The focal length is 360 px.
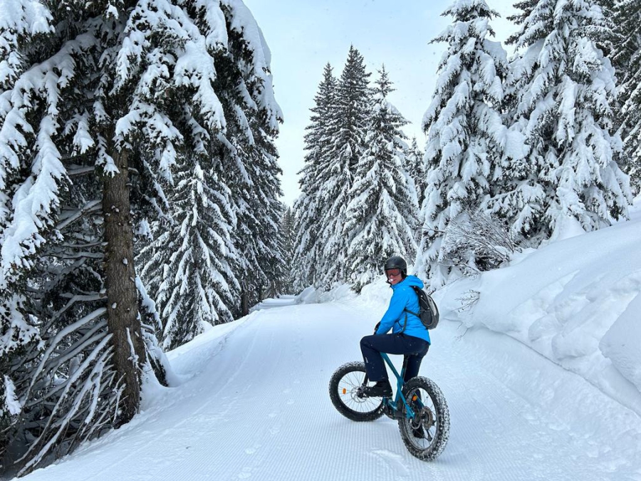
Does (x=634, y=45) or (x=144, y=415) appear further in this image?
(x=634, y=45)

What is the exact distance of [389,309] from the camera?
396cm

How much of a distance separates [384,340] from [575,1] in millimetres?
13416

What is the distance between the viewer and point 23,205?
4.36m

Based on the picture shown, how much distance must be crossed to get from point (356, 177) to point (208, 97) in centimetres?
1586

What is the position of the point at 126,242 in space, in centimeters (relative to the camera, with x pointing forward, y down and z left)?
(593, 3, 316)

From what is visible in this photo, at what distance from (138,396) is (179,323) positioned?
13017mm

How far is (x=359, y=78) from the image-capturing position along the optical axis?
2491 cm

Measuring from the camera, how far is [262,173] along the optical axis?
937 inches

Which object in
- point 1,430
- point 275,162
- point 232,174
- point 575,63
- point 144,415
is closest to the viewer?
point 1,430

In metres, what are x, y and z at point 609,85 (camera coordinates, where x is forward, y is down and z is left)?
(11.20, -4.77, -8.87)

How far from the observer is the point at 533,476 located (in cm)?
318

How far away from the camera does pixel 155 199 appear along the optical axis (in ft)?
25.4

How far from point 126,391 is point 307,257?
77.6 feet

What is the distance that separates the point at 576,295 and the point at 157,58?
642cm

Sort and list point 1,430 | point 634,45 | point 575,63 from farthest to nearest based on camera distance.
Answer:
point 634,45, point 575,63, point 1,430

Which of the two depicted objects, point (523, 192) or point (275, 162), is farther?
point (275, 162)

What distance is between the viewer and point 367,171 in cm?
1961

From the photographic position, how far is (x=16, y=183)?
15.5 ft

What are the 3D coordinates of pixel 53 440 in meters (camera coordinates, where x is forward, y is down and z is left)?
(4.82, 2.64, 3.54)

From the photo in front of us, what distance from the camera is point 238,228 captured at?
838 inches

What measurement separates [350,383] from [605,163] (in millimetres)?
11184

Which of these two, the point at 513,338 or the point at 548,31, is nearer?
the point at 513,338
